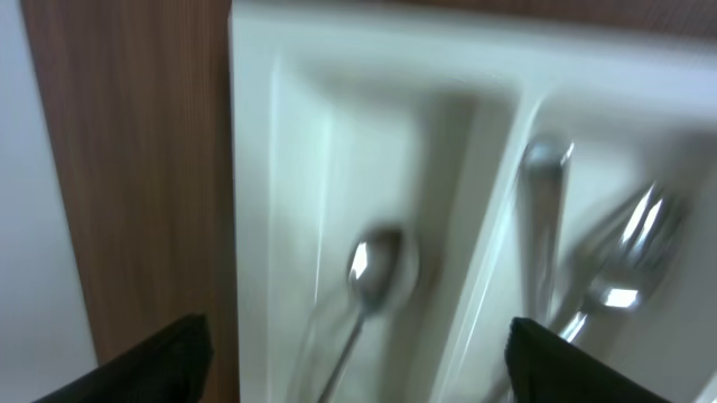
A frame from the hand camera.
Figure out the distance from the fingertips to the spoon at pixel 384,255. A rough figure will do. Approx. 0.13 metres.
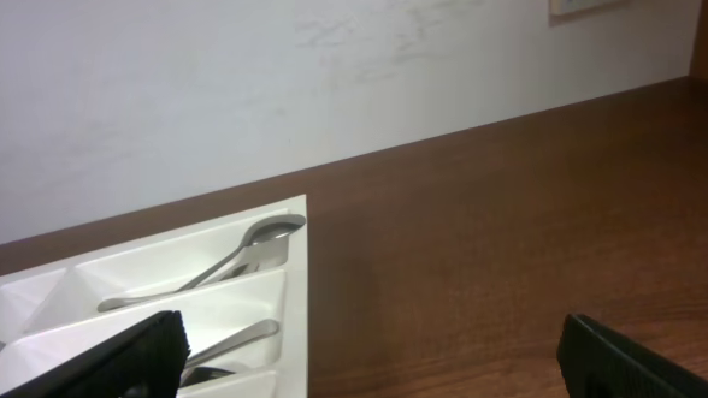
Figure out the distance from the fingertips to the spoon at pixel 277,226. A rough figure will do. Approx. 0.31 metres.
